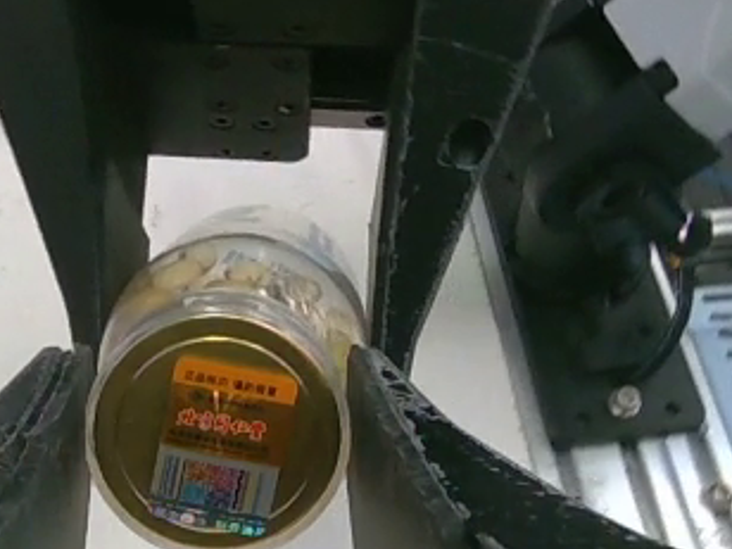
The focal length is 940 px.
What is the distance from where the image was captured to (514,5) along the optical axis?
0.15 metres

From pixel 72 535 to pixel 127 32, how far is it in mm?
103

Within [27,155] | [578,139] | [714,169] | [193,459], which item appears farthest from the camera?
[714,169]

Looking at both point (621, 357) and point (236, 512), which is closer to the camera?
point (236, 512)

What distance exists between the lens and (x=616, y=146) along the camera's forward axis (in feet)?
1.20

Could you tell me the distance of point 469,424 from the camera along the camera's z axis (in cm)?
44.7

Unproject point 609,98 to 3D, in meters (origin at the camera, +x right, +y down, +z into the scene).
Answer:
(0.090, -0.066, 0.365)

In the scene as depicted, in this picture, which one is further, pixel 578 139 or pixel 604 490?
pixel 604 490

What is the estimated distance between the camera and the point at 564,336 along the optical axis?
46.5 centimetres

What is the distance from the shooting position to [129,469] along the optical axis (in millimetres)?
138

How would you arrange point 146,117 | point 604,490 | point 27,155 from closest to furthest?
point 27,155
point 146,117
point 604,490

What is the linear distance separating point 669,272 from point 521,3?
0.36m

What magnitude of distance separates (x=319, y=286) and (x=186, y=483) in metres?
0.04

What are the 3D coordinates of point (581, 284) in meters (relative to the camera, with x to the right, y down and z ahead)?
(0.099, 0.004, 0.458)

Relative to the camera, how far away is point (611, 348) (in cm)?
46.0

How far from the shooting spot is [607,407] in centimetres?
44.8

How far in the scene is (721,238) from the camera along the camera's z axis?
505mm

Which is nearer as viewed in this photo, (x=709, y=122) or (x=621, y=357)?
(x=709, y=122)

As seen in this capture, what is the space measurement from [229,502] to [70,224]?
0.06 metres

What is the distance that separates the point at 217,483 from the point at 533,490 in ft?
0.20

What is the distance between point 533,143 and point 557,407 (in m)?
0.13

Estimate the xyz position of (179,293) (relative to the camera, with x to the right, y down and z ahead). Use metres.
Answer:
(-0.031, 0.003, 0.150)

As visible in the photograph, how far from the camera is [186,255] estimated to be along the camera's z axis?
16.5 centimetres
